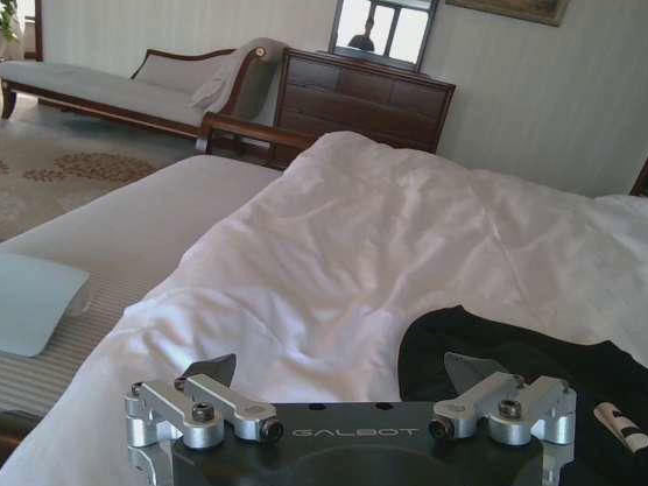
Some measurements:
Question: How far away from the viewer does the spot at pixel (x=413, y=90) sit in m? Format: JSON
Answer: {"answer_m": 3.04}

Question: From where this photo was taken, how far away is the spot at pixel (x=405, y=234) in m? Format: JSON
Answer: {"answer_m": 0.83}

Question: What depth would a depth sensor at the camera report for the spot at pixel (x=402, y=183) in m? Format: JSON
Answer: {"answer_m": 1.22}

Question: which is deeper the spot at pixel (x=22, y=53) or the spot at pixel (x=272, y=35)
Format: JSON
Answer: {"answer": "spot at pixel (x=22, y=53)"}

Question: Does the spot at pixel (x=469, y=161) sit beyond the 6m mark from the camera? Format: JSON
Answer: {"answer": false}

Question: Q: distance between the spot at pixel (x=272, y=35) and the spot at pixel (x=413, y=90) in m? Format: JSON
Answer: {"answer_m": 1.21}

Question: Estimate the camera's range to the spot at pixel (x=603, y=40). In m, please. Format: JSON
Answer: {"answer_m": 3.18}

